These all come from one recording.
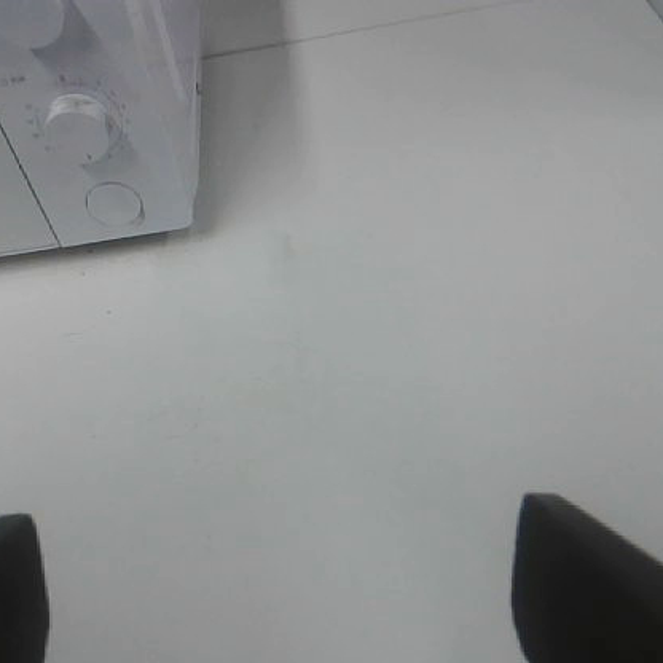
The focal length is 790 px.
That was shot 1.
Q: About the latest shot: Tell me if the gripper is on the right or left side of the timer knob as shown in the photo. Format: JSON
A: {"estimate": "right"}
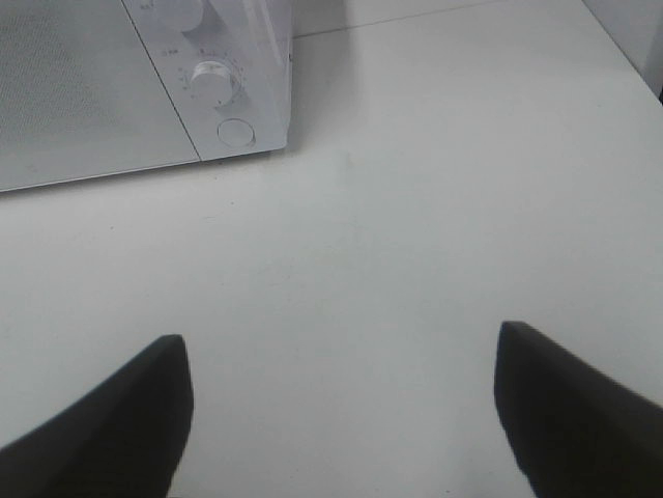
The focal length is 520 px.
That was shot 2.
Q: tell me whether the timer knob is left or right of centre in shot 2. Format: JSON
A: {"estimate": "left"}
